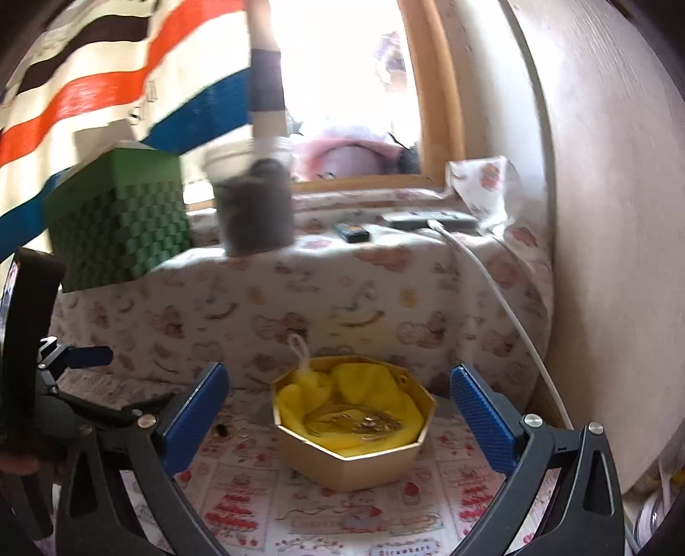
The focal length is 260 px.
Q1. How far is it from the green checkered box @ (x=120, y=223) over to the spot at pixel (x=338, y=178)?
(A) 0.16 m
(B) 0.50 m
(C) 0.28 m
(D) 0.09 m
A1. C

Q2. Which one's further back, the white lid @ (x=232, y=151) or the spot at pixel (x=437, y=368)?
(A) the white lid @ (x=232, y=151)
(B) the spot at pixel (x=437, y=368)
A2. B

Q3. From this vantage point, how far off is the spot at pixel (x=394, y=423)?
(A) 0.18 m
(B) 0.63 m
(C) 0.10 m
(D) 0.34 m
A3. A

